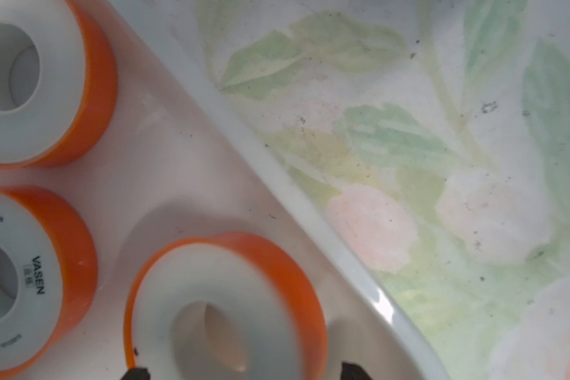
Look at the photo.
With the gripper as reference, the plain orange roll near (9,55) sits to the left.
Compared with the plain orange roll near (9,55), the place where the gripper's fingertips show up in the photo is lower.
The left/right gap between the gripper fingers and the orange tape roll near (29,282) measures 0.078 m to the left.
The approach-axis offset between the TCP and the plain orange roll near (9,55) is 0.081 m.
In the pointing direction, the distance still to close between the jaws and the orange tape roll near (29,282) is 0.031 m.
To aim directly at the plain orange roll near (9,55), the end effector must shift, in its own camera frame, up.
